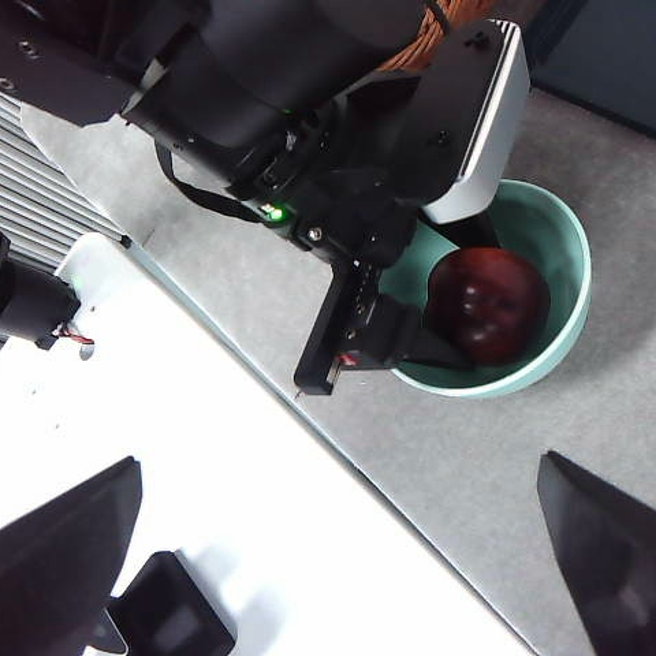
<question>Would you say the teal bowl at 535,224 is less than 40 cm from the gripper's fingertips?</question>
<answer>yes</answer>
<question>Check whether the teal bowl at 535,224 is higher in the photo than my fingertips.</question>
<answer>yes</answer>
